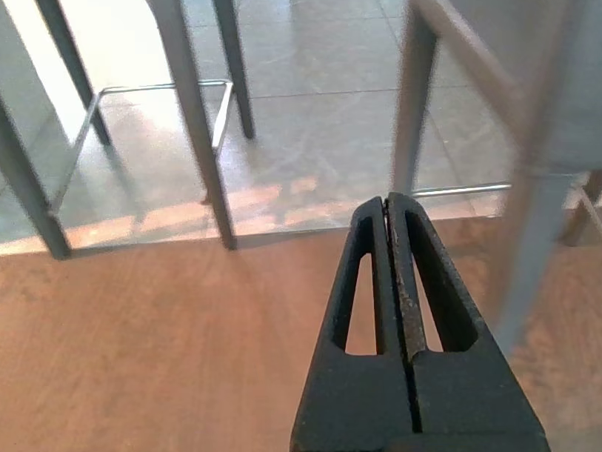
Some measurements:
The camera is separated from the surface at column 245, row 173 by 1198 mm.
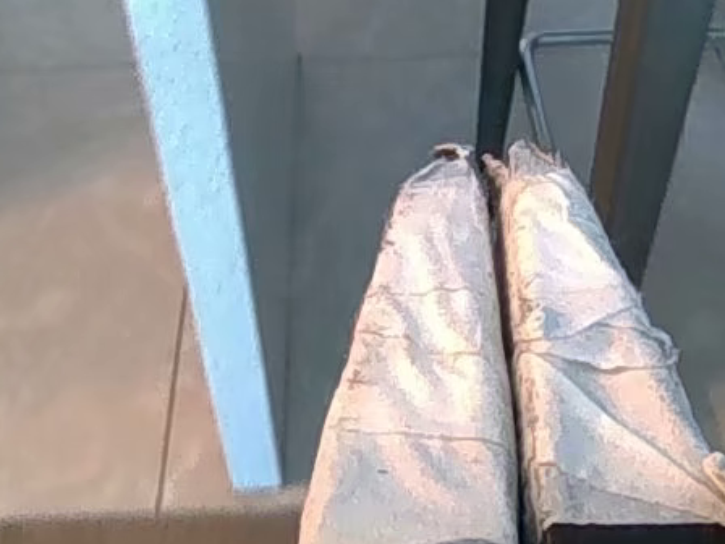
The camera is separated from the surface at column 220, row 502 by 834 mm.
